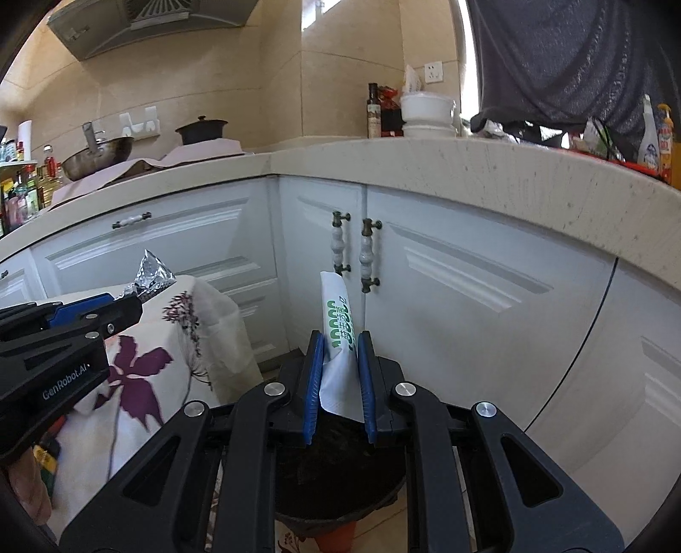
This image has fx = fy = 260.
What distance separates the surface at <143, 118> from the surface at <300, 92>? -> Approx. 0.695 metres.
What depth does the camera see the surface at <143, 118> at? -> Approx. 0.704 metres.
How far apart are the surface at <155, 183> and the surface at <505, 310> in real space, point to point? -> Approx. 0.726 metres.
Tell me if the surface at <155, 183> is nearer to the camera than 1 metre. Yes or no? -> Yes.
Between the surface at <505, 310> and the surface at <542, 187>, which is nearer the lens? -> The surface at <542, 187>.
At what distance from the camera does the surface at <300, 92> appear? -> Approx. 0.674 metres.
Along the viewing direction, how far away is the surface at <256, 96>? -> Approx. 0.986 metres.
Has the surface at <359, 134> got more than 1.8 metres of space between it and the camera? Yes or no? -> No.
